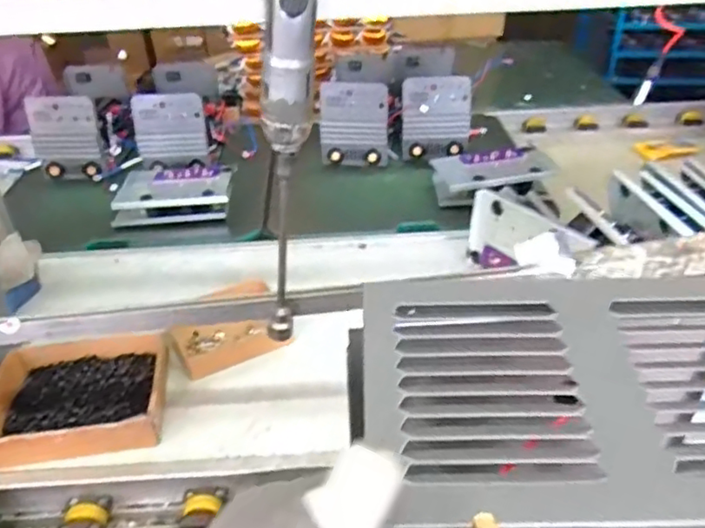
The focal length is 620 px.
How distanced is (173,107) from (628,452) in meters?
1.315

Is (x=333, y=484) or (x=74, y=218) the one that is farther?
(x=74, y=218)

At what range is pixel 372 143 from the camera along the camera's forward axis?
1452 mm

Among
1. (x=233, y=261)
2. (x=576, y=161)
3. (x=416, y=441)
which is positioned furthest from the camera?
(x=576, y=161)

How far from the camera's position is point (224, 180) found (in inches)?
52.58

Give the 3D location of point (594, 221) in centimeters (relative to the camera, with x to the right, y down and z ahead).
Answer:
(41.8, -7.4, 107.5)

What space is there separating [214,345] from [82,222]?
66.5 centimetres

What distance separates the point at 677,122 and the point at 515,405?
183.9 centimetres

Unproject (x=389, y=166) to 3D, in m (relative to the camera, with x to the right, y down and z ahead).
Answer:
(0.088, -0.232, 1.479)

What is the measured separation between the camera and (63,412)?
854mm

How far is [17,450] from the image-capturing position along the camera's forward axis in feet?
2.581

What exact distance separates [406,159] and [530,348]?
124.3 cm

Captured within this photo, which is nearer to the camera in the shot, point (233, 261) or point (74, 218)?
point (233, 261)

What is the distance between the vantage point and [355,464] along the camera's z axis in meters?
0.196

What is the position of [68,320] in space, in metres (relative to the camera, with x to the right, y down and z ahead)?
(-0.300, 0.060, 0.656)

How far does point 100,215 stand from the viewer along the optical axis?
4.776 feet

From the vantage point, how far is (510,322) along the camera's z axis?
285 millimetres

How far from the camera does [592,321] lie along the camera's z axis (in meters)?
0.279

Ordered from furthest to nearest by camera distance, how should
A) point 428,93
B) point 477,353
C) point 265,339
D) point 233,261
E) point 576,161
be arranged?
point 576,161 → point 428,93 → point 233,261 → point 265,339 → point 477,353

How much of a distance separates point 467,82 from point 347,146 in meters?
0.310

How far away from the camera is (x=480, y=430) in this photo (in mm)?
249

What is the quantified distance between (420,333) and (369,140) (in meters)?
1.209

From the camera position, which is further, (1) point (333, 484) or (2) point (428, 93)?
(2) point (428, 93)
